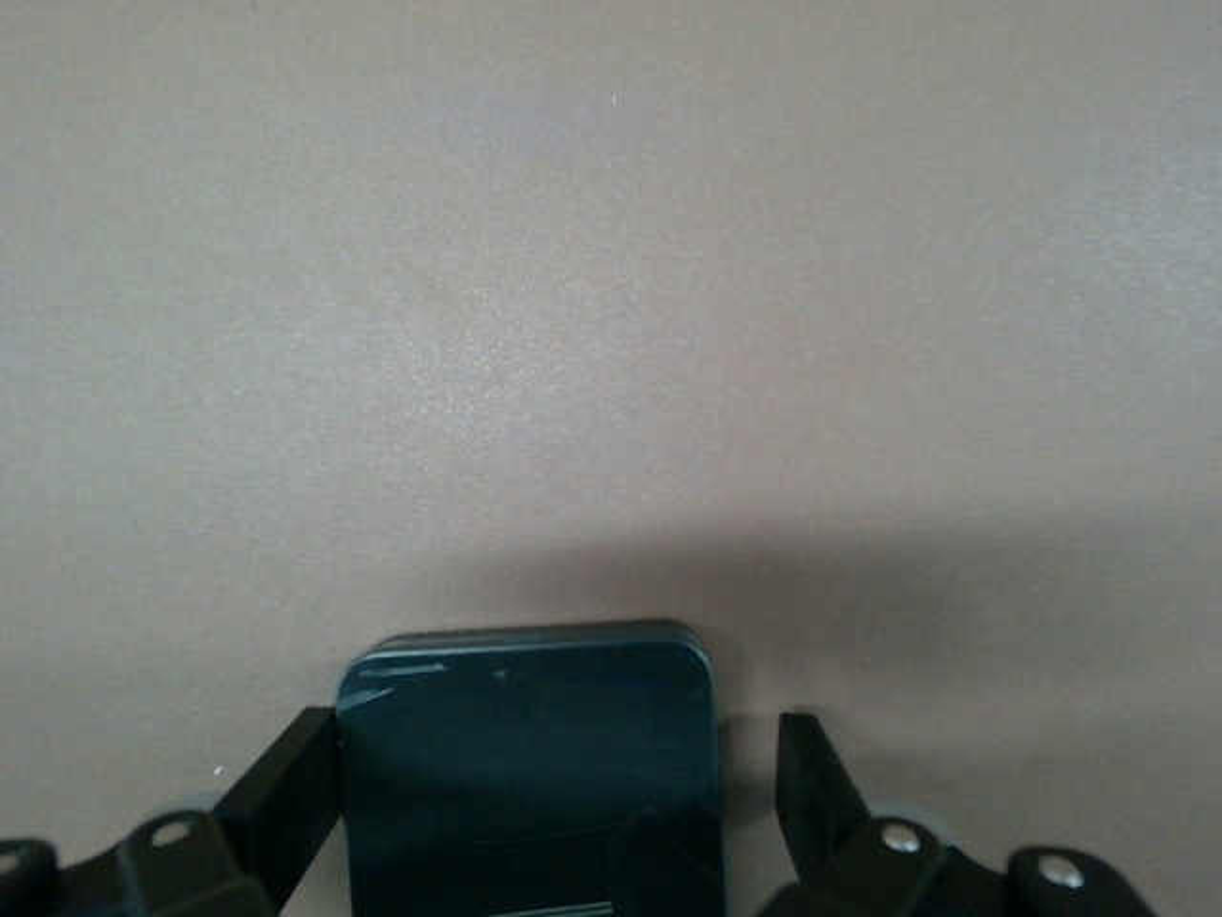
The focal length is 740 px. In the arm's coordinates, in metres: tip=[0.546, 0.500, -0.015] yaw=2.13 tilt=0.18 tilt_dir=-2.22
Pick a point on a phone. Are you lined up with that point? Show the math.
Phone: at (533, 776)
Where the gripper would land: (567, 730)
Error right in the picture ≈ -0.003 m
Error up in the picture ≈ -0.001 m
Picture right, in the arm's axes = (cos(yaw), sin(yaw)) = (cos(2.13), sin(2.13)) = (-0.531, 0.848)
Picture up, in the arm's axes = (-sin(yaw), cos(yaw)) = (-0.848, -0.531)
Move = error right × picture right + error up × picture up = -0.003 × (-0.531, 0.848) + (-0.001) × (-0.848, -0.531) = (0.002, -0.002) m
New position = tip + move = (0.546, 0.500) + (0.002, -0.002) = (0.548, 0.498) m
Length of the move = √(0.002² + (-0.002)²) = 0.003 m
Lined up (within 0.02 m)? 0.003 < 0.02, so yes
